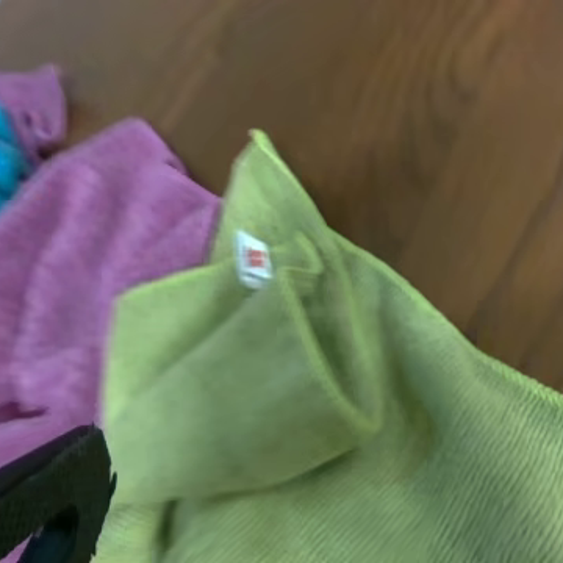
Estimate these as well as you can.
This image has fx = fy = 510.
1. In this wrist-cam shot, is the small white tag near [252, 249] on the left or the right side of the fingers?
left
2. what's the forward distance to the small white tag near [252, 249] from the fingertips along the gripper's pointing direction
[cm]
12.5 centimetres
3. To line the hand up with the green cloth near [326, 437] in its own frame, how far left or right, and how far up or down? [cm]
left by 0.7 centimetres, down by 4.7 centimetres
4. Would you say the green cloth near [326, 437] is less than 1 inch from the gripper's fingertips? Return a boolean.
false
